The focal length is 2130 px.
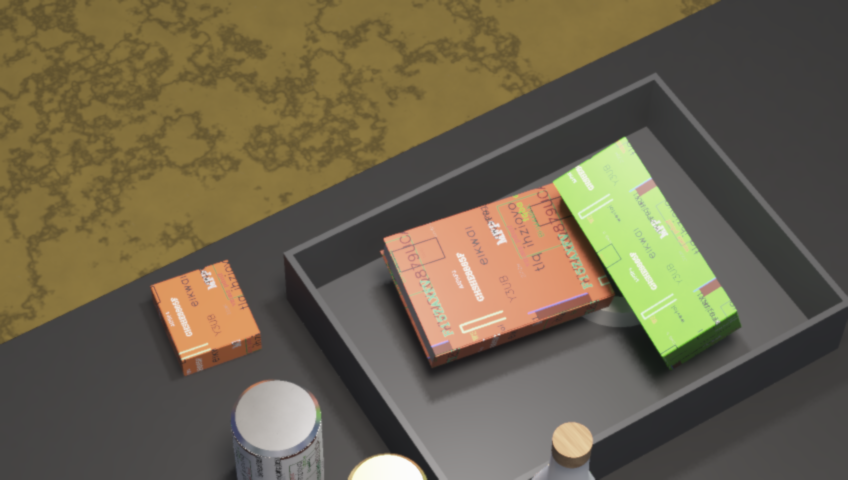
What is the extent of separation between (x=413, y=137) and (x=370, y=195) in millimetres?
1105

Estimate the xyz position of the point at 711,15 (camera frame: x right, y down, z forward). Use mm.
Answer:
(289, -225, 2136)

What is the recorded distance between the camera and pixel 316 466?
1.776 meters

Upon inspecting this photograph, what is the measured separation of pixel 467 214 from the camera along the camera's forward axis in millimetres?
1895

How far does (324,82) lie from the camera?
10.364 feet

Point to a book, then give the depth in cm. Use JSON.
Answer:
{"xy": [495, 274], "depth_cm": 187.4}

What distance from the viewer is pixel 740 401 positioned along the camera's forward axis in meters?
1.880

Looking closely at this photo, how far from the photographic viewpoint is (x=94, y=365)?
1894 mm

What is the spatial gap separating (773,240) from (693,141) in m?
0.126

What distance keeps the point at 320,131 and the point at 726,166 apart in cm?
124.7

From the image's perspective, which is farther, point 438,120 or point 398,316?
point 438,120

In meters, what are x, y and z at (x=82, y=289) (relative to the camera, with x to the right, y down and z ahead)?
(-0.473, 0.069, 2.945)

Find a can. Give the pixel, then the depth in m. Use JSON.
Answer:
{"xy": [277, 432], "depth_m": 1.732}

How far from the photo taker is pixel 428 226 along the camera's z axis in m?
1.885

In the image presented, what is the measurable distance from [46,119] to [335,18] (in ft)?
1.518

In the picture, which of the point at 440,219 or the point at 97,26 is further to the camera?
the point at 97,26

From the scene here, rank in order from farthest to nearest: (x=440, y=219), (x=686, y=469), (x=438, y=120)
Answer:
1. (x=438, y=120)
2. (x=440, y=219)
3. (x=686, y=469)

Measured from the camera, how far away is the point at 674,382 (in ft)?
6.196

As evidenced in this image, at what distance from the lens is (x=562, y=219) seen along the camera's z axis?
6.252 ft
